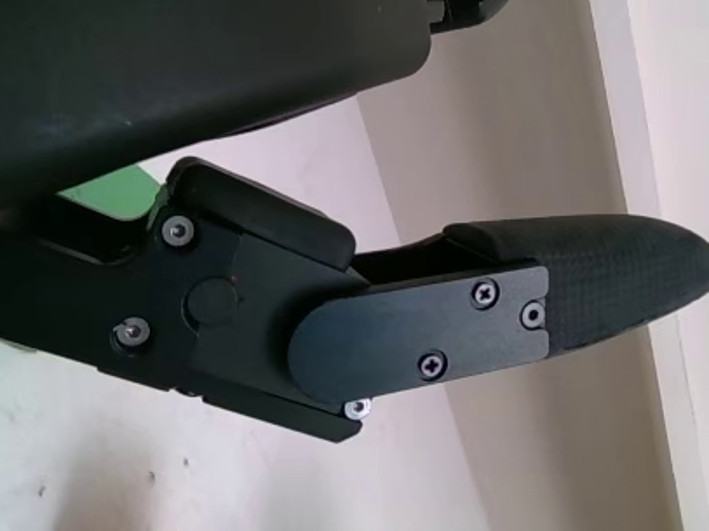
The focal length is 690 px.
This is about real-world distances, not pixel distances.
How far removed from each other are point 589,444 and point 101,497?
2.034 feet

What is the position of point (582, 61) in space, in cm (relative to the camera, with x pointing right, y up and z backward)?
(20.5, 18.3, -59.5)

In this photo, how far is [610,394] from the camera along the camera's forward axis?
713 millimetres

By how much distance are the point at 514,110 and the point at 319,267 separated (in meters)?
0.575

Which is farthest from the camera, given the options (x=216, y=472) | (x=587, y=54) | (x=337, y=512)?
(x=587, y=54)

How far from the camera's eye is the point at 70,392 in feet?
0.763

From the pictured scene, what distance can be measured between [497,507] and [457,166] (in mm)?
401

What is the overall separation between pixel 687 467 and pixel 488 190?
35.6 cm

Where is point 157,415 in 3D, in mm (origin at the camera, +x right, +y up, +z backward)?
(-78, -59, -276)

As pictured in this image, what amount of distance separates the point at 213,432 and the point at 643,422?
1.823ft

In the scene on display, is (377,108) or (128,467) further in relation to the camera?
(377,108)

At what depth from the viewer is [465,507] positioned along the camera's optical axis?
73.5cm

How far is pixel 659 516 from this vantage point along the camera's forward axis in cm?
77.1

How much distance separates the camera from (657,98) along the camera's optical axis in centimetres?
60.5

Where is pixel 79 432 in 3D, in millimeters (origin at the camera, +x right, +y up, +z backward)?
(-92, -55, -234)

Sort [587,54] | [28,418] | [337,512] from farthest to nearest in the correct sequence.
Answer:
[587,54]
[337,512]
[28,418]

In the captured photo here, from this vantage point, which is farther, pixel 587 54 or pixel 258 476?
pixel 587 54

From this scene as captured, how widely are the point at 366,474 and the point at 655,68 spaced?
16.89 inches

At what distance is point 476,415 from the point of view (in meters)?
0.744

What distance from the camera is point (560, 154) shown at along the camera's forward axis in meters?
0.632

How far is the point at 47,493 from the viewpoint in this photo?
8.52 inches

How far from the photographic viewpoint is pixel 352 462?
458mm

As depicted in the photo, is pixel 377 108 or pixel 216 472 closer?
pixel 216 472
